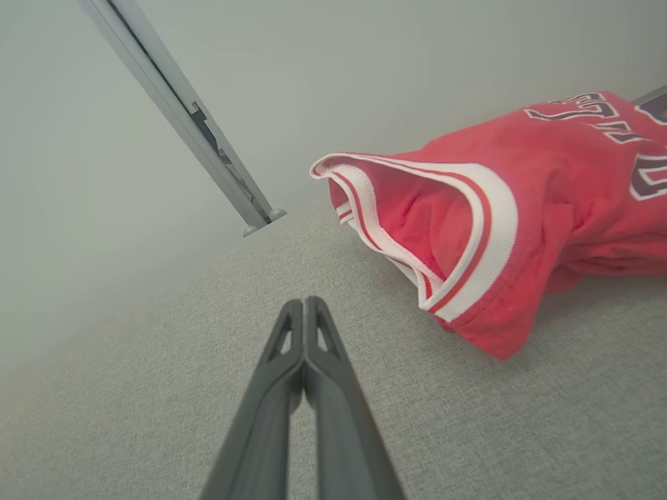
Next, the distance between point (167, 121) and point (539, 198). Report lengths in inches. approx. 25.7 in
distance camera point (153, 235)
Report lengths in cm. approx. 73.2 cm
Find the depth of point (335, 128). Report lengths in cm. approx. 70.1 cm
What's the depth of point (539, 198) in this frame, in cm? approx. 15.9 cm
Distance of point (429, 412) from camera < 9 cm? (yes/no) no
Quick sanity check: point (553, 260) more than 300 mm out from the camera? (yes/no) no
